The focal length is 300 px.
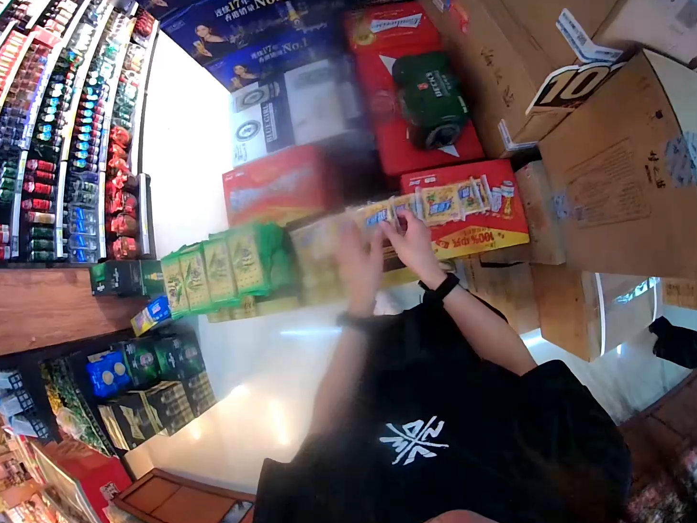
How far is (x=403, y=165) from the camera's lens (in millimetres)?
741

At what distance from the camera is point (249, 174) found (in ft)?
2.420

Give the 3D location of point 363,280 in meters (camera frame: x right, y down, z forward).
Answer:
(0.025, 0.032, 0.491)

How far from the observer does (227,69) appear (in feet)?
2.189

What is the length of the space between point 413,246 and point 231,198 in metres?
0.504

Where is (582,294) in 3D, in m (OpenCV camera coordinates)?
(0.582, 0.082, 0.556)

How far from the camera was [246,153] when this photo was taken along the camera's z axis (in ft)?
2.478

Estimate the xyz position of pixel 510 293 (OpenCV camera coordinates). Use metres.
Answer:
(0.551, 0.107, 0.891)

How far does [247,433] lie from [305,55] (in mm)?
2397

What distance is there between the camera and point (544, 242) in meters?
0.559

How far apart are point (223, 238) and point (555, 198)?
2.257ft

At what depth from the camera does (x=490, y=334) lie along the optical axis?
1.334ft

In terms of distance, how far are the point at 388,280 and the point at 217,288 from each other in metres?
0.933

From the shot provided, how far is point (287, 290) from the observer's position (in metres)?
0.695

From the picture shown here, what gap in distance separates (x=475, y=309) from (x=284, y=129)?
65.6 cm

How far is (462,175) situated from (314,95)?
0.437m

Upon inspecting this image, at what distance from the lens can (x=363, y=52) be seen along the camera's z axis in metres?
0.785

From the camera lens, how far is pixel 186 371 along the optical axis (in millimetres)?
1437
